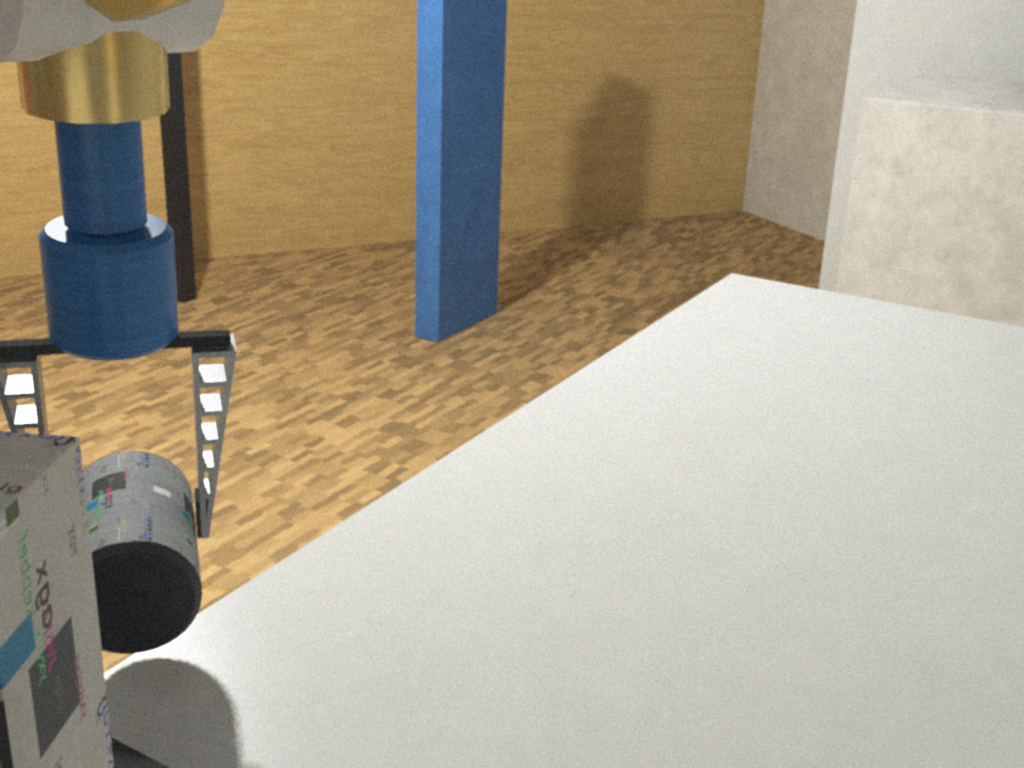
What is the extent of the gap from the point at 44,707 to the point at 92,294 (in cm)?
32.5

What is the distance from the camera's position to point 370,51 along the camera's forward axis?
3.776 m

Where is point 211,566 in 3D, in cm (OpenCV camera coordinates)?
(-51.0, 31.0, 205.2)

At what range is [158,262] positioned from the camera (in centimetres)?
61.5

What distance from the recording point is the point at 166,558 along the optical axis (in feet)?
2.138

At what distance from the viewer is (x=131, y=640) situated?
2.190 feet

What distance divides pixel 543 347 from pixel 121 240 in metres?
2.536

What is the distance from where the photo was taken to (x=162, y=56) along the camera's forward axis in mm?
583

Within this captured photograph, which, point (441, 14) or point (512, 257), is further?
point (512, 257)

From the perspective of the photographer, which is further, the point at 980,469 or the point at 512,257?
the point at 512,257

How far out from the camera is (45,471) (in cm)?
30.9

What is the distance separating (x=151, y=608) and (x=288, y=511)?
1.601 m

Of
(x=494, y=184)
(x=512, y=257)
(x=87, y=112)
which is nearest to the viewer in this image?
(x=87, y=112)

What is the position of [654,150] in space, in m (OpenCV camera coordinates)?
(0.515, -0.844, 4.371)

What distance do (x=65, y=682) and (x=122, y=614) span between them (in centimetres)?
34.5

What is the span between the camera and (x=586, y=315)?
3.383 m

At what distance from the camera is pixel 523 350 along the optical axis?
122.02 inches
